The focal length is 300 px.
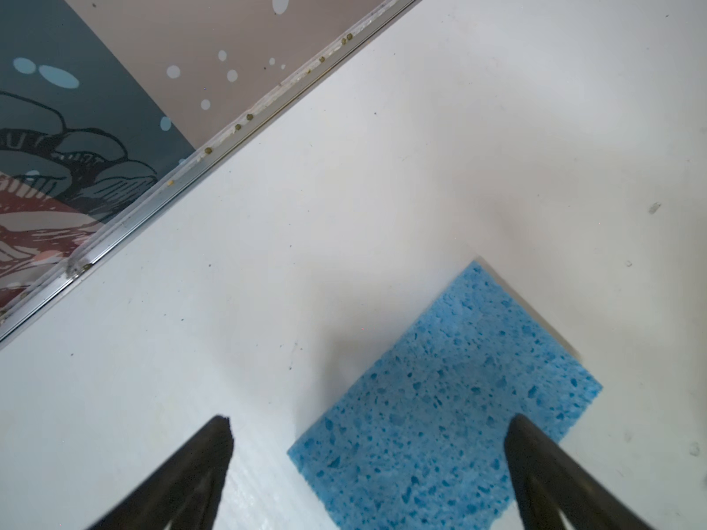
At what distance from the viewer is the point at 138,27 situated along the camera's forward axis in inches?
6.83

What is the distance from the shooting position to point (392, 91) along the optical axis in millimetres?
196

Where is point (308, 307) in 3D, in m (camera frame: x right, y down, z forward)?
(-0.024, 0.021, 0.163)

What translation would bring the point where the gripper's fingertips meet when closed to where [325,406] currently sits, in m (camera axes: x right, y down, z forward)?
(-0.017, 0.016, 0.054)

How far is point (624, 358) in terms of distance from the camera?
0.471ft

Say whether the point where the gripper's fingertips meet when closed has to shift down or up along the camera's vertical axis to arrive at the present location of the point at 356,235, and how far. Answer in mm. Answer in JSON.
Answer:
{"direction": "up", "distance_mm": 65}

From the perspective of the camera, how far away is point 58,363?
165mm

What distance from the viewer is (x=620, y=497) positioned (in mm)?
130

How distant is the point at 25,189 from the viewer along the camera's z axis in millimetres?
189

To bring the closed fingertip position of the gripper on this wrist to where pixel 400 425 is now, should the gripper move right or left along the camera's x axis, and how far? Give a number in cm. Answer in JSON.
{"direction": "right", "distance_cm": 2.0}

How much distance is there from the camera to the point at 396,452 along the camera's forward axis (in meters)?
0.141

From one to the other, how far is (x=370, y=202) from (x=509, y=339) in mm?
102

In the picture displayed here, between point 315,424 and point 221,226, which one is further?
point 221,226

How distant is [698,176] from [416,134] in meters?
0.166

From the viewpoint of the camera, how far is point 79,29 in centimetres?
15.7

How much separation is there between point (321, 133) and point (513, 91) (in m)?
0.128

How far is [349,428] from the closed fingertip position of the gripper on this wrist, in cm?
5.6

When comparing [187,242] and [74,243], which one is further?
[74,243]

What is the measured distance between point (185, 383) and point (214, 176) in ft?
0.367

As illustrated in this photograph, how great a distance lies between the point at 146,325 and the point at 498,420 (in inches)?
7.34

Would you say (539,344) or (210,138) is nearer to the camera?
(539,344)

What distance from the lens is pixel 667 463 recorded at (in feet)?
0.430

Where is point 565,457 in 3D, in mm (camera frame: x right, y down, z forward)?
(53, 45, 73)

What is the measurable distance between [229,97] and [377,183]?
0.150 m

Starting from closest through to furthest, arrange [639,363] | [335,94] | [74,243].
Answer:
[639,363] < [335,94] < [74,243]

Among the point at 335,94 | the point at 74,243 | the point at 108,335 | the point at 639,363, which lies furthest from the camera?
the point at 74,243

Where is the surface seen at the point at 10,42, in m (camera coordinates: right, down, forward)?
(-0.161, -0.098, 0.145)
